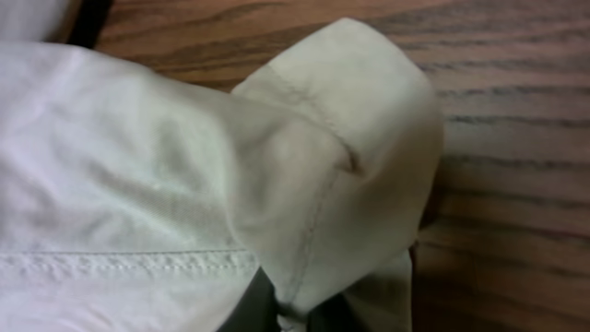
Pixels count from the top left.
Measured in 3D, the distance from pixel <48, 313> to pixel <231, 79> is 14 cm.
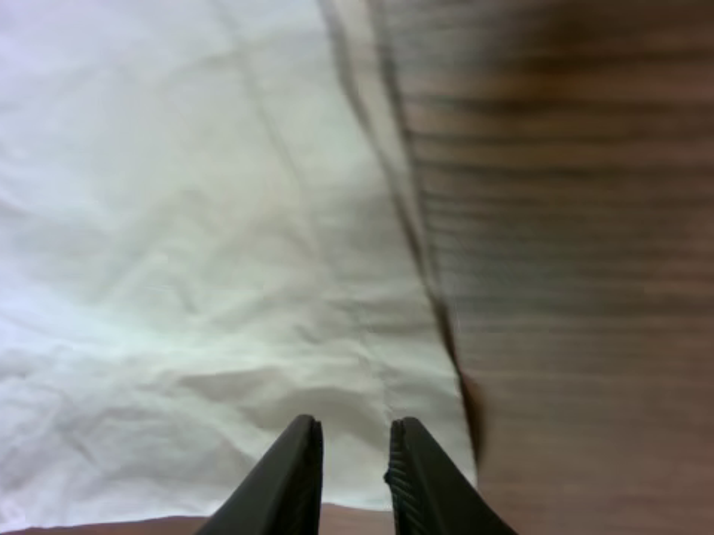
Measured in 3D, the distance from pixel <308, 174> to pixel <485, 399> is 10 cm.
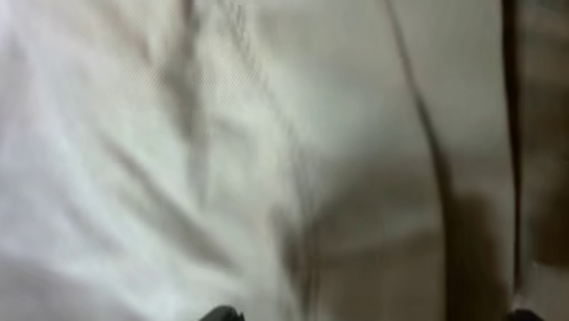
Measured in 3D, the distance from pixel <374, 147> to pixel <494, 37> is 3 cm.
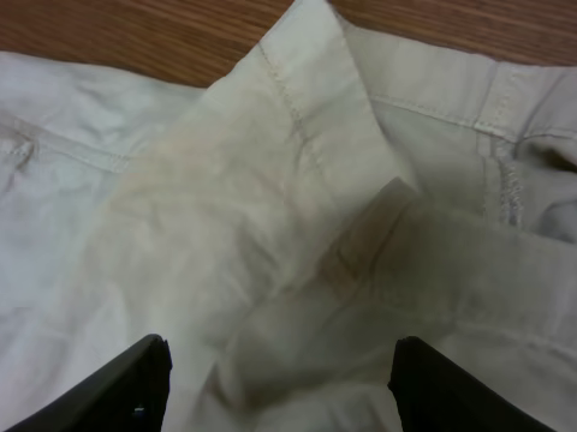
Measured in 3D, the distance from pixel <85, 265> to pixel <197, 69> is 11 cm.
